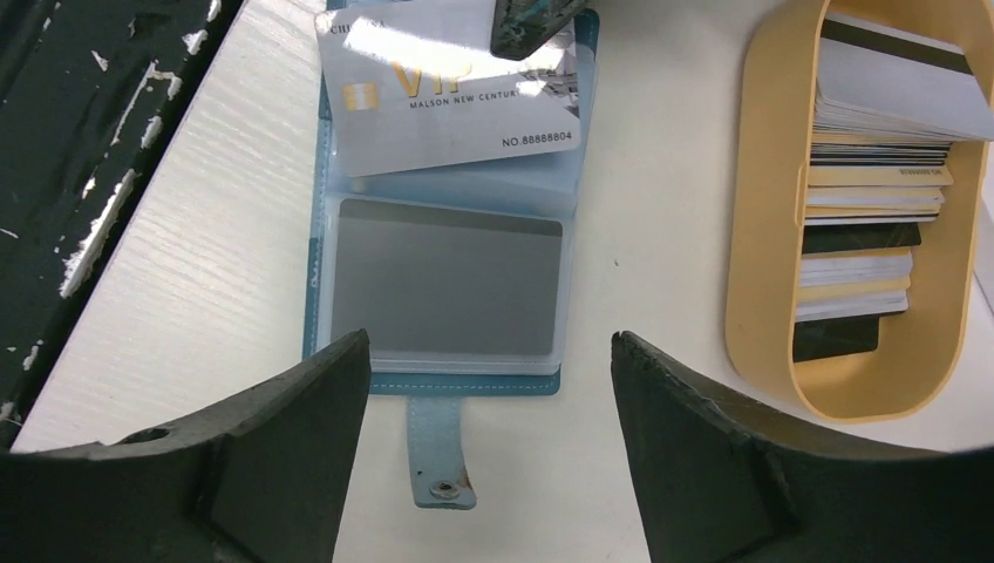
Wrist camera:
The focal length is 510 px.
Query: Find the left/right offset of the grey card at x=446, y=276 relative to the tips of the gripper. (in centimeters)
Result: 1.7 centimeters to the left
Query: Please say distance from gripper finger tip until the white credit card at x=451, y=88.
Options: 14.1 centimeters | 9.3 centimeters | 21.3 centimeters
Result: 9.3 centimeters
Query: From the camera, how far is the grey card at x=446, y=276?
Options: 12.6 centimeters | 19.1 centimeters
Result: 19.1 centimeters
